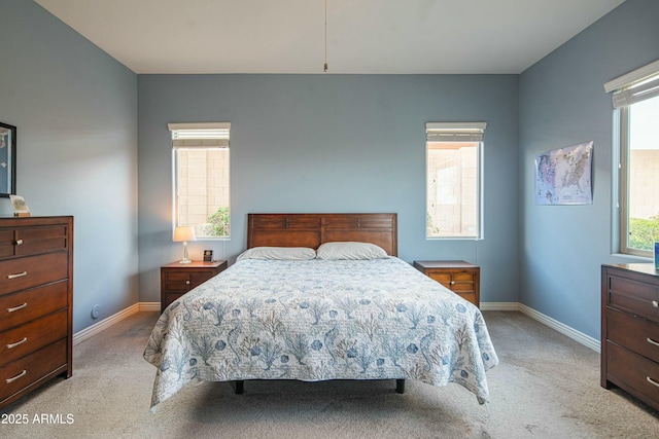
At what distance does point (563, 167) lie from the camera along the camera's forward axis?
3.21 m

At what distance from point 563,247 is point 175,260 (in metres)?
4.37

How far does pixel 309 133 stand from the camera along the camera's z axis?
3965 mm

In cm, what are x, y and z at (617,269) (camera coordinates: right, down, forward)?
(188, 33, 209)

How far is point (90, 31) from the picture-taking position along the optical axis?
300 cm

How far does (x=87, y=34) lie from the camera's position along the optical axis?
3059 mm

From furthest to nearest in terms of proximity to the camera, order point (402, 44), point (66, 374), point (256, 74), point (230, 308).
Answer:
1. point (256, 74)
2. point (402, 44)
3. point (66, 374)
4. point (230, 308)

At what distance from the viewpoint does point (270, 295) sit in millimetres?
2039

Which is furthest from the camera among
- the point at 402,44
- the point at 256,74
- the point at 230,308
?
the point at 256,74

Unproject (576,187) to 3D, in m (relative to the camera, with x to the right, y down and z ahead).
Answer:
(2.38, -0.31, 3.07)

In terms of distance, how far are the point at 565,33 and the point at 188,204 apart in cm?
446

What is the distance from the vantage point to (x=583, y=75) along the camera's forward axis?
2.99 meters

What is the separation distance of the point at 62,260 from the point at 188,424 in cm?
147

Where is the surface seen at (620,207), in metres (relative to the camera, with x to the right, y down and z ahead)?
(2.46, -0.10, 2.69)

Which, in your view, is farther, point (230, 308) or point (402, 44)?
point (402, 44)

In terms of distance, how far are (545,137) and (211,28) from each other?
3.60 meters

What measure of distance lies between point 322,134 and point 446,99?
1.60 meters

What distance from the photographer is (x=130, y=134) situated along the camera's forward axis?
12.5ft

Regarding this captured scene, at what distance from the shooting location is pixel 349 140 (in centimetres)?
396

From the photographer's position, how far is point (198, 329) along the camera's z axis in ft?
6.04

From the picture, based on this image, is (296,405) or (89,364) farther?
(89,364)

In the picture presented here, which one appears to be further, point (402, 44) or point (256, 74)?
point (256, 74)

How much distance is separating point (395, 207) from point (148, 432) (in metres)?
3.17
